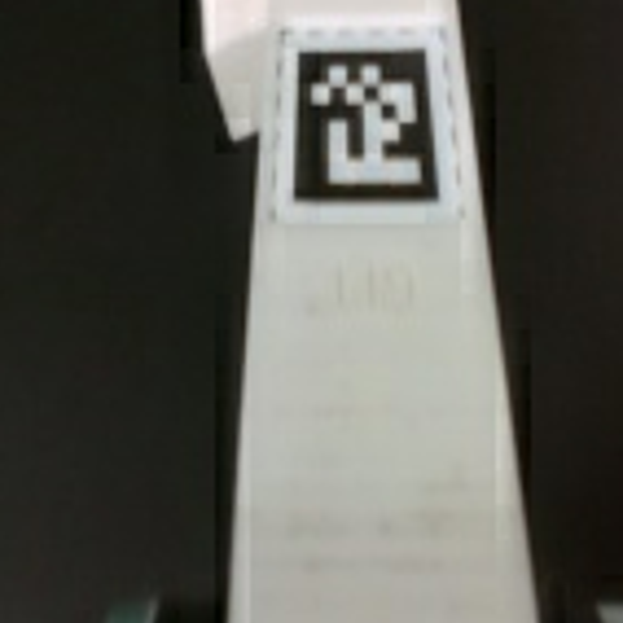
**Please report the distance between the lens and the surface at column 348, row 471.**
7.7 cm from the camera.

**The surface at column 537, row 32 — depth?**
Estimated at 22.0 cm.

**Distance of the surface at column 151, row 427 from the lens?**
Approximately 21.2 cm.

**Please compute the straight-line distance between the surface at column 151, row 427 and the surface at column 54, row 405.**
About 3.3 cm apart.

